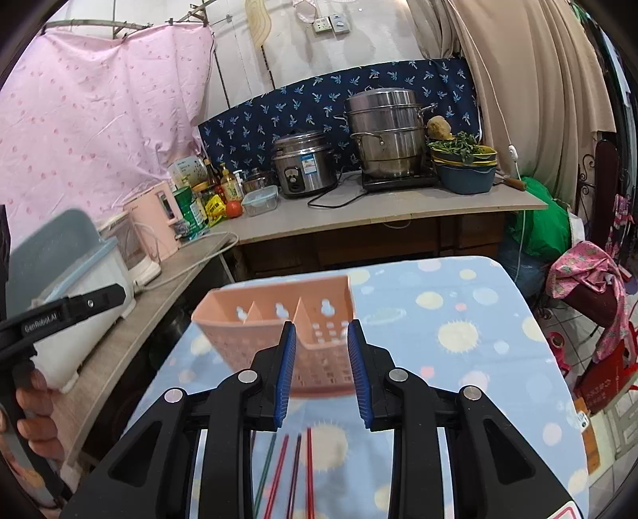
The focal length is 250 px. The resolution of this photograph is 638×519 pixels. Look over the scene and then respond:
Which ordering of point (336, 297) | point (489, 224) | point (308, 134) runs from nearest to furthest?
point (336, 297) → point (489, 224) → point (308, 134)

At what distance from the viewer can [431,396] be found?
6.5 cm

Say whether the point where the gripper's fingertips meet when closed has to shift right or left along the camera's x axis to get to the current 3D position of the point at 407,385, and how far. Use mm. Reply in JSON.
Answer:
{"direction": "right", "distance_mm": 28}

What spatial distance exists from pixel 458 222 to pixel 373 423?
32.94 inches

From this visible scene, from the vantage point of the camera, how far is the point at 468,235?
749mm

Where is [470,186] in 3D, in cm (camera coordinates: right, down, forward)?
(47.9, -26.2, 65.3)

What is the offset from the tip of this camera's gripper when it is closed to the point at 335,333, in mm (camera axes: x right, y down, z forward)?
(18, 47, 179)

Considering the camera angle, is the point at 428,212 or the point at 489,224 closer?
the point at 428,212

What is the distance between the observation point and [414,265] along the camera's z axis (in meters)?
0.488

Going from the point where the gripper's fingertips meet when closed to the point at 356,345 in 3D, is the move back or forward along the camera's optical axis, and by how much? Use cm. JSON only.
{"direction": "back", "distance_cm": 2.8}

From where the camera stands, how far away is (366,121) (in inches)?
28.40

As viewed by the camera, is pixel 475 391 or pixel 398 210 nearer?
pixel 475 391

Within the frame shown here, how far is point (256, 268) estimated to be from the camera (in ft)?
3.160

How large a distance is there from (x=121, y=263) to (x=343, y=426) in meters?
0.585

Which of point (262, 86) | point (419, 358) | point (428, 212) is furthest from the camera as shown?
point (262, 86)

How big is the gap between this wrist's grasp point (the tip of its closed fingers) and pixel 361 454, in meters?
0.193

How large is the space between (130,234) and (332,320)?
70.1cm

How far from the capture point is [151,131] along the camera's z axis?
0.811 m

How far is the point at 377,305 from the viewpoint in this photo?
416 millimetres

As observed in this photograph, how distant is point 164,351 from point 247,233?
1.589ft

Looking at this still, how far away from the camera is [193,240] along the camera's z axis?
78.9 cm

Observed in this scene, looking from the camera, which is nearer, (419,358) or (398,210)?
(419,358)

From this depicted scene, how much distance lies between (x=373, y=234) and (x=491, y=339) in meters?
0.554

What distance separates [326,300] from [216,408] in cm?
22.4

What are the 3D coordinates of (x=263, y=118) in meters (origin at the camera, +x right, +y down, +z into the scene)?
(-0.289, -0.754, 1.062)

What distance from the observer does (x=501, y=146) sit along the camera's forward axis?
2.584 ft

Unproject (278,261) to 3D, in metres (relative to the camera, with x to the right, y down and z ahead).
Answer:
(-0.158, -0.027, 0.932)
